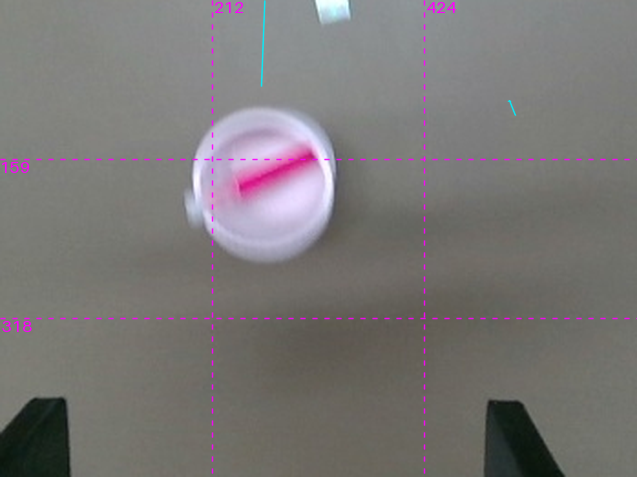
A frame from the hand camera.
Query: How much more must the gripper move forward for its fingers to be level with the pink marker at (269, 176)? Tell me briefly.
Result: About 0.362 meters along the axis.
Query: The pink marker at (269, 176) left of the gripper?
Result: Yes
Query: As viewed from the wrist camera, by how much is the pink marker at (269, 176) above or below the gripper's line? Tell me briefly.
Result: Estimate: 0.010 meters up.
